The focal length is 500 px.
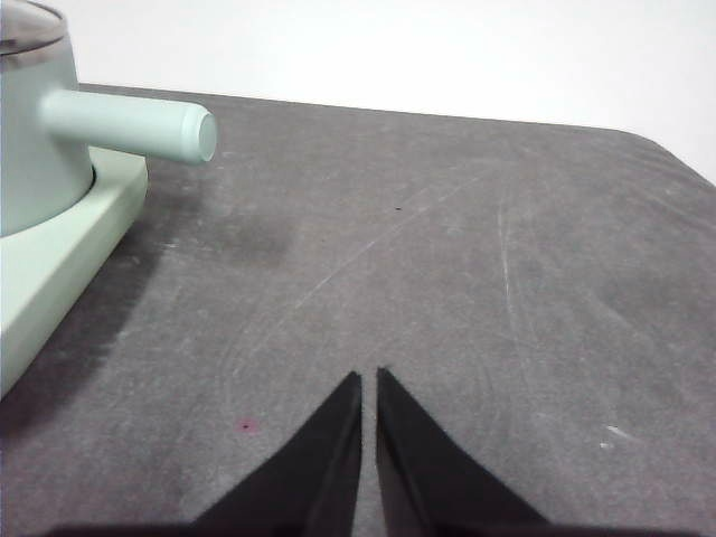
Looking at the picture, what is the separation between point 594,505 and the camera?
230 mm

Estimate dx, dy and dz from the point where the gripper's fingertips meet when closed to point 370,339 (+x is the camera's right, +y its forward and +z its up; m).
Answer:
(0.001, 0.183, -0.015)

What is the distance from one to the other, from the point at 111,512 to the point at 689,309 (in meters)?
0.380

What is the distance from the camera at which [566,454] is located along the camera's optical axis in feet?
0.823

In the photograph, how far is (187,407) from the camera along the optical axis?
25.1 centimetres

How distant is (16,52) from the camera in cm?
23.6

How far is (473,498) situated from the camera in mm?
71

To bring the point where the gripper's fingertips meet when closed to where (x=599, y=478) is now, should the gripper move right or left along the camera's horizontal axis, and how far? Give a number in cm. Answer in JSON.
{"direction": "right", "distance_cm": 11.0}

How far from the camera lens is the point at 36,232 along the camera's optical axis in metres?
0.266

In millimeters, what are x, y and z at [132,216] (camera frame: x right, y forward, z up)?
(-157, 340, 34)

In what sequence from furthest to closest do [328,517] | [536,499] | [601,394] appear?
[601,394]
[536,499]
[328,517]

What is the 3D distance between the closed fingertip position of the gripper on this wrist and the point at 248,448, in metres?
0.137

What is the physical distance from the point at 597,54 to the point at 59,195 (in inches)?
24.99

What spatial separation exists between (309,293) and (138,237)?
13.8 centimetres

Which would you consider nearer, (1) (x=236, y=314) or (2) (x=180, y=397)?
(2) (x=180, y=397)

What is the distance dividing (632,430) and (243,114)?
1.727 ft

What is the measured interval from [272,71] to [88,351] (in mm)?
486

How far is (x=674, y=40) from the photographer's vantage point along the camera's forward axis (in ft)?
2.088

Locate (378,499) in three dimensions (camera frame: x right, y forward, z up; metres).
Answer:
(0.005, 0.221, -0.102)

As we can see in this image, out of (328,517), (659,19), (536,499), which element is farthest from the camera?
(659,19)

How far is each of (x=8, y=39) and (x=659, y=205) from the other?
0.544 m

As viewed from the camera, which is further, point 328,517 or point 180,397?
point 180,397

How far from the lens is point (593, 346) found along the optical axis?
12.66 inches

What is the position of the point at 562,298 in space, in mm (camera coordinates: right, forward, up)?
(140, 362, -22)

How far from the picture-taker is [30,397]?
9.66 inches

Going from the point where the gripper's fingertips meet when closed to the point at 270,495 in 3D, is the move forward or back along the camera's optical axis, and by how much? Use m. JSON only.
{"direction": "back", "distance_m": 0.051}

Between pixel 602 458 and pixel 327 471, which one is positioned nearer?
pixel 327 471
